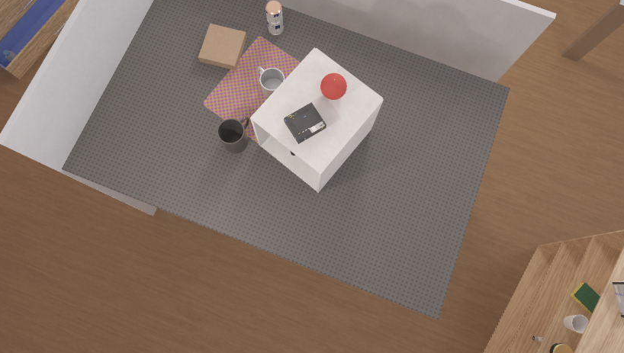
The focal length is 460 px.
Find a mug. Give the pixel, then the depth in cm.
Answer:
(233, 134), 153.7 cm

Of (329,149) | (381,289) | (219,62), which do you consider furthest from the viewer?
(219,62)

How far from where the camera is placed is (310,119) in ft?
4.124

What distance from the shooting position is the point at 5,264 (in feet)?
7.718

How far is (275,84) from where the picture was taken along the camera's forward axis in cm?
158.2

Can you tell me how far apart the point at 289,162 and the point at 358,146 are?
0.785 ft

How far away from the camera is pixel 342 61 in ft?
5.284

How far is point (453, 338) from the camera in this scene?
2297mm

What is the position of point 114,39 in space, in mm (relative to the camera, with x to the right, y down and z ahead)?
(-650, -453, 1520)

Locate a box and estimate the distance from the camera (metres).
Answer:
(304, 123), 1.254 metres

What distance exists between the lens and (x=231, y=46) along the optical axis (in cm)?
158.0

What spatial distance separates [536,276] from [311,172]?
1540 millimetres

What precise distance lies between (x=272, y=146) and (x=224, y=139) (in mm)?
162

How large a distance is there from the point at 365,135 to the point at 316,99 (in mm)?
295

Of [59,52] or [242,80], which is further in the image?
[242,80]

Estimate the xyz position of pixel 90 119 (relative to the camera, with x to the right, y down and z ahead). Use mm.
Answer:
(-743, -192, 1547)

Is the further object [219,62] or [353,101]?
[219,62]

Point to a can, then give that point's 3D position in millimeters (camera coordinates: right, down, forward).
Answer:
[275,17], at (-123, -526, 1523)

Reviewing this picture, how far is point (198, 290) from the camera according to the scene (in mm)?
2336

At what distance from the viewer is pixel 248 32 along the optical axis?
1.632m
